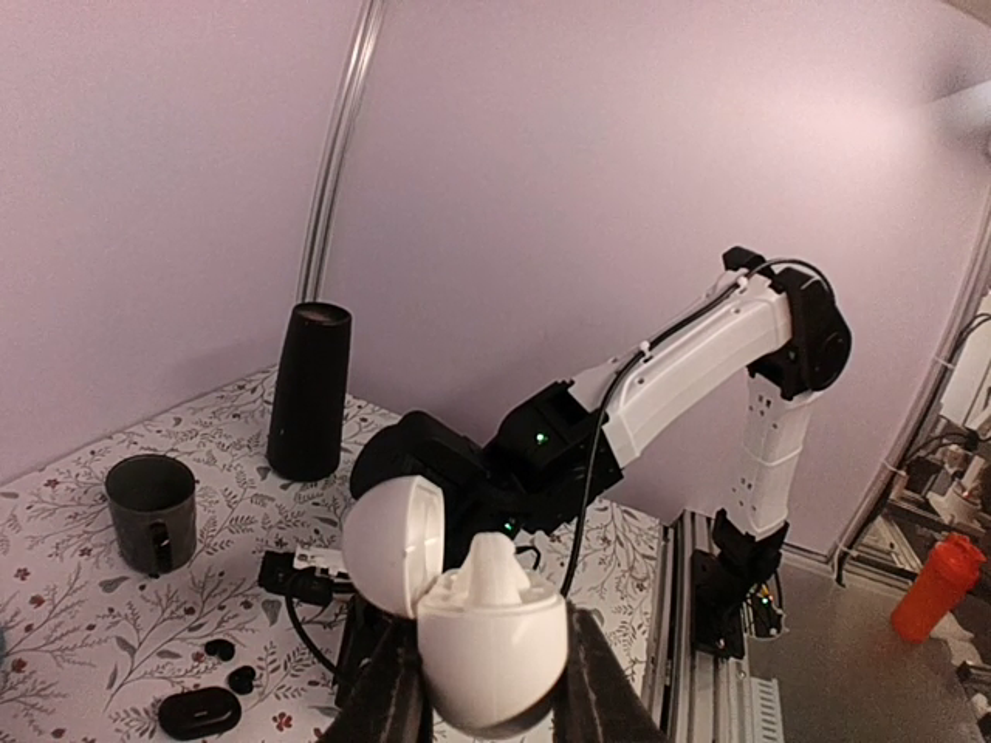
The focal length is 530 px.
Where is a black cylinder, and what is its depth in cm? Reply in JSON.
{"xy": [312, 386], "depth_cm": 58.4}
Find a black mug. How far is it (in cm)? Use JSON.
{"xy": [149, 486], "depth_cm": 44.6}
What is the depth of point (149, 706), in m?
0.29
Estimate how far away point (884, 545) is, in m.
0.81
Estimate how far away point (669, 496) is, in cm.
80.1
